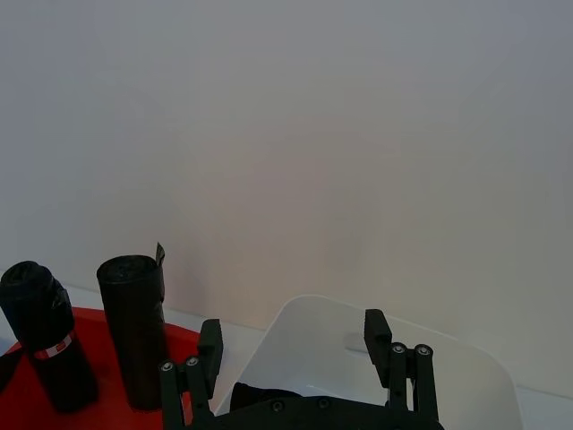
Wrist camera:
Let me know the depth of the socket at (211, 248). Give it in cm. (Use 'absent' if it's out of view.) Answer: absent
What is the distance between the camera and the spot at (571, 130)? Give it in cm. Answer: It's about 25.8 cm away.
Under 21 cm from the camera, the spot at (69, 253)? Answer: No
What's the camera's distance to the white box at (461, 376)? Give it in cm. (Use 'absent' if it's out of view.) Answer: Its depth is about 30.8 cm.
